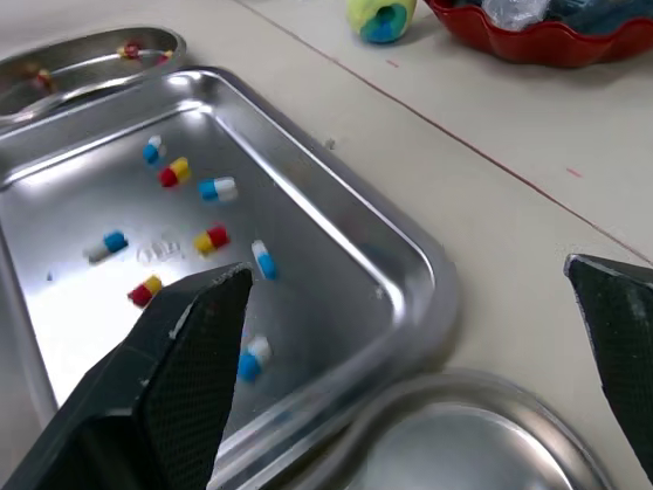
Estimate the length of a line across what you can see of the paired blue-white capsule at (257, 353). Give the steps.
True span ~ 2.1 cm
Edges: (241, 378), (266, 340)
Span in pixels = sqrt((266 - 241)**2 + (378 - 340)**2) = 45 px
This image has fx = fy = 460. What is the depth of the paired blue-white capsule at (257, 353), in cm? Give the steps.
Depth = focal length * true span / span in pixels = 460 * 2.1 / 45 = 21.5 cm
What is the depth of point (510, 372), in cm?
19.5
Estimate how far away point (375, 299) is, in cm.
22.9
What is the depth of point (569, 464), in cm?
16.2
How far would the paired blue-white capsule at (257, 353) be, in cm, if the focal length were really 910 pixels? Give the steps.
Depth = focal length * true span / span in pixels = 910 * 2.1 / 45 = 42.5 cm
